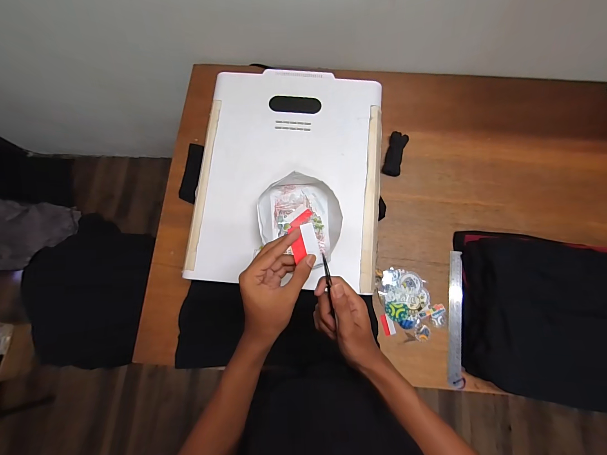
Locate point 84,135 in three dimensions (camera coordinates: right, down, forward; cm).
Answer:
(-139.9, -58.8, 178.5)

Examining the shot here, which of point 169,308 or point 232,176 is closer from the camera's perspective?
point 232,176

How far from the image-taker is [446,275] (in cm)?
73.1

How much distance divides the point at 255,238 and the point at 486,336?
0.570 m

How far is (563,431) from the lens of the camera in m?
1.312

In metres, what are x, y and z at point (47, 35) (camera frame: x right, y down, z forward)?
(-1.321, -0.990, 1.443)

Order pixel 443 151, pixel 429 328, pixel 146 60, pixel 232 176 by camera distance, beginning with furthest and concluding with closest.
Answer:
pixel 146 60 → pixel 443 151 → pixel 429 328 → pixel 232 176

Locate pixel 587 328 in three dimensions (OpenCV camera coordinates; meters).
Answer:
(0.669, 0.239, 0.659)

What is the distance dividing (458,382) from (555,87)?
3.008ft

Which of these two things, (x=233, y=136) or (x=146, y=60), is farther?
(x=146, y=60)

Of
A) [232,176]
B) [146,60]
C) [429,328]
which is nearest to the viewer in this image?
[232,176]

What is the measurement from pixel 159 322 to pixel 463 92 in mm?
1097

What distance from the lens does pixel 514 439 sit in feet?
4.367

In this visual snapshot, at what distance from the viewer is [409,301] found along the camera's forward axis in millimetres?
715

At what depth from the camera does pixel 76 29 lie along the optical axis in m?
1.491

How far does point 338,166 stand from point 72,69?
1.821 meters

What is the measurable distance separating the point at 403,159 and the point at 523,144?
341mm

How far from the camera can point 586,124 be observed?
2.727ft

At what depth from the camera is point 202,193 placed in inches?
24.59

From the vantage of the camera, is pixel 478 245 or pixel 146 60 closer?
pixel 478 245

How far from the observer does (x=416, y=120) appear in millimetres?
852

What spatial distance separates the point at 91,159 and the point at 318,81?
1.726 m

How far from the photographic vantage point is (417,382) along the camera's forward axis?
67.0cm
